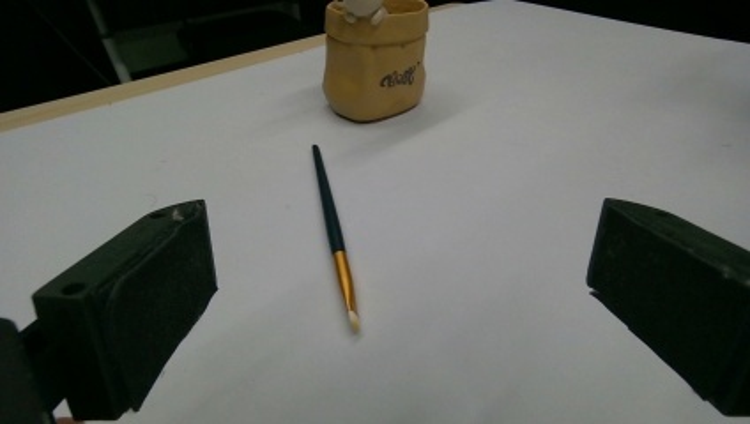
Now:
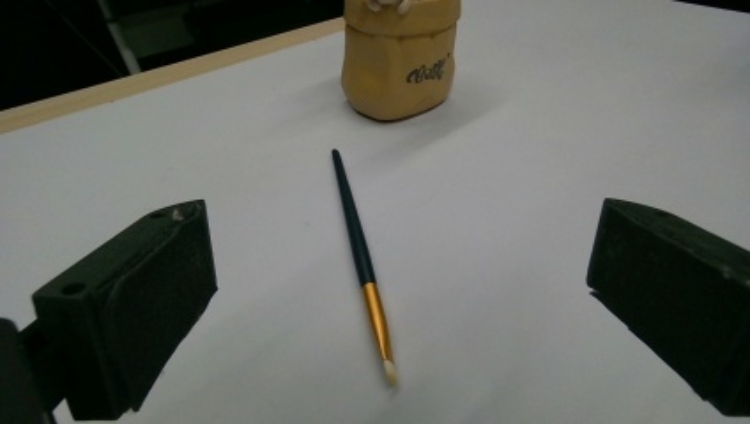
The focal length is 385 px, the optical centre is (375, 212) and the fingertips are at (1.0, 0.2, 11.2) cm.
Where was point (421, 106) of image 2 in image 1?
[395, 109]
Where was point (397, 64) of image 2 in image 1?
[371, 70]
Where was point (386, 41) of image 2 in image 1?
[361, 49]
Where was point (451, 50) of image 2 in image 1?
[421, 59]
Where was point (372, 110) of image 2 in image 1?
[349, 111]
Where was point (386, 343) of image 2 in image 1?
[351, 299]
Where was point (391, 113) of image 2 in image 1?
[367, 115]
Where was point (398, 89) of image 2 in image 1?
[373, 92]
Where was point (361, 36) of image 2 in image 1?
[339, 44]
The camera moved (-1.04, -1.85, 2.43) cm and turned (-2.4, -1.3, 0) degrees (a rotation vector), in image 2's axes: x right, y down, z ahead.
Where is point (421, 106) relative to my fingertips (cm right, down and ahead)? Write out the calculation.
Match in image 1: (395, 109)
Lens distortion: small
Corrected for the turn = (395, 109) rotated by (2.4, 1.3, 0) degrees = (404, 91)
Shift in x = 404 - 421 = -17 px
Pixels from centre = 404 - 375 = 29 px
Depth = (focal length * move right - pixels from centre * move ahead) / shift = (385 * (-1.04) - 29 * 2.43) / (-17) = (-400.4 - 70.47) / (-17) = -470.87 / (-17) = 27.7 cm
Right of the camera = (x - centre x) * depth / focal length = (421 - 375) * 27.7 / 385 = 3.3 cm
Down from the camera = (y - centre y) * depth / focal length = (106 - 212) * 27.7 / 385 = -7.6 cm
Offset = (right, down, depth) - fingertips = (3.3, -7.6, 27.7) - (1.0, 0.2, 11.2) = (2.3, -7.8, 16.5) cm
Between the fingers? no
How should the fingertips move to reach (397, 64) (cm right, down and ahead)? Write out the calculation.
Match in image 1: (371, 70)
Lens distortion: small
Corrected for the turn = (371, 70) rotated by (2.4, 1.3, 0) degrees = (380, 51)
Shift in x = 380 - 397 = -17 px
Pixels from centre = 380 - 375 = 5 px
Depth = (focal length * move right - pixels from centre * move ahead) / shift = (385 * (-1.04) - 5 * 2.43) / (-17) = (-400.4 - 12.15) / (-17) = -412.55 / (-17) = 24.3 cm
Right of the camera = (x - centre x) * depth / focal length = (397 - 375) * 24.3 / 385 = 1.4 cm
Down from the camera = (y - centre y) * depth / focal length = (64 - 212) * 24.3 / 385 = -9.3 cm
Offset = (right, down, depth) - fingertips = (1.4, -9.3, 24.3) - (1.0, 0.2, 11.2) = (0.4, -9.5, 13.1) cm
Between the fingers? no
